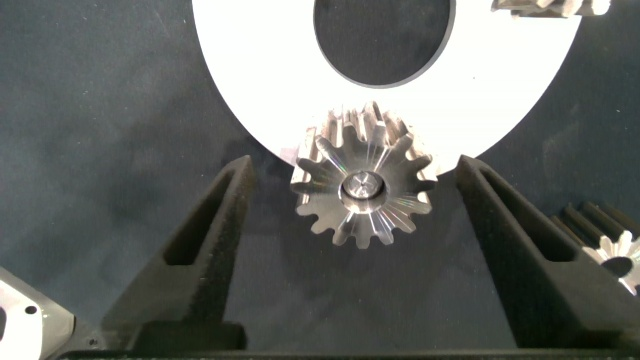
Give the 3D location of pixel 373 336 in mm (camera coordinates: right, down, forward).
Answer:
(31, 99, 204)

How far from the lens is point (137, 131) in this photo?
14.8 centimetres

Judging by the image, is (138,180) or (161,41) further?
(138,180)

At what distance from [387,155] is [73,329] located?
347mm

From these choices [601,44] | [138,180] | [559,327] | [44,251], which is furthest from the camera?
[44,251]

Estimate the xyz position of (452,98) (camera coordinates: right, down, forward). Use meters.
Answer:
(0.051, -0.033, 0.129)

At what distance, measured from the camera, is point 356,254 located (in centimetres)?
17.5

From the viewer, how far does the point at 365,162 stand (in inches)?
4.22

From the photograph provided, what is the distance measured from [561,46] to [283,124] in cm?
11.0

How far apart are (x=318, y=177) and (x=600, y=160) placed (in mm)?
130

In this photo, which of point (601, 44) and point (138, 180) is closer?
point (601, 44)

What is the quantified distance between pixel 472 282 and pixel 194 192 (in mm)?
157

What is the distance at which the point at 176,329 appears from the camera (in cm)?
6.1

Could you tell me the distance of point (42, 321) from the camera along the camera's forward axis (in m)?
0.273

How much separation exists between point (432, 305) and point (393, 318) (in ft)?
0.081

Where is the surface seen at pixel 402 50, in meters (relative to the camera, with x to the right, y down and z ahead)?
(0.030, -0.051, 0.126)

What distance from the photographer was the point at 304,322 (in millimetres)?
202

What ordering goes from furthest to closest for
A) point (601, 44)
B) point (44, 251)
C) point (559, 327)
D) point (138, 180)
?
1. point (44, 251)
2. point (138, 180)
3. point (601, 44)
4. point (559, 327)

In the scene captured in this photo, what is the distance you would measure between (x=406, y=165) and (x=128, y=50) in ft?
0.395

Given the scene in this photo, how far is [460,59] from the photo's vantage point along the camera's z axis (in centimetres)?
12.3

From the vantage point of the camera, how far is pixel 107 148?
0.502 feet

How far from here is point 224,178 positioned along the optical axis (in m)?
0.110

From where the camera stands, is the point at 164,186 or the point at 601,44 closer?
the point at 601,44
